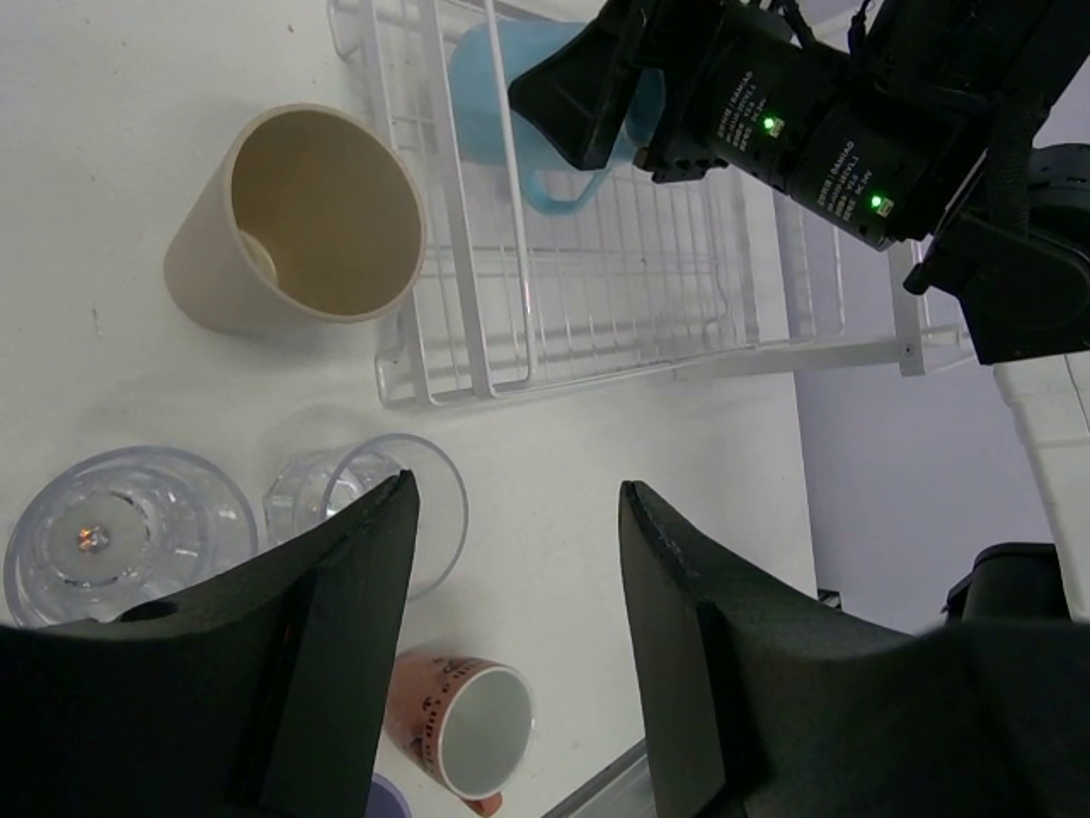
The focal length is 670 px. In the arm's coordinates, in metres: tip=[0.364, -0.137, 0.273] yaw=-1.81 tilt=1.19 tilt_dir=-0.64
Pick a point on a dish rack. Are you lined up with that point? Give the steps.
Dish rack: at (511, 367)
Spot straight below the gripper: (171, 497)
Error right in the image ≈ 0.225 m
Error up in the image ≈ 0.102 m
Image right, in the arm's axes = (cos(yaw), sin(yaw)) = (cos(-1.81), sin(-1.81)) = (-0.237, -0.972)
Image up, in the arm's axes = (-sin(yaw), cos(yaw)) = (0.972, -0.237)
Move = error right × image right + error up × image up = 0.225 × (-0.237, -0.972) + 0.102 × (0.972, -0.237) = (0.046, -0.243) m
Goal = tip + move = (0.364, -0.137) + (0.046, -0.243) = (0.410, -0.380) m
Distance to move = √(0.046² + (-0.243)²) = 0.247 m
Lined up (within 0.02 m)? 0.247 ≥ 0.02, so no
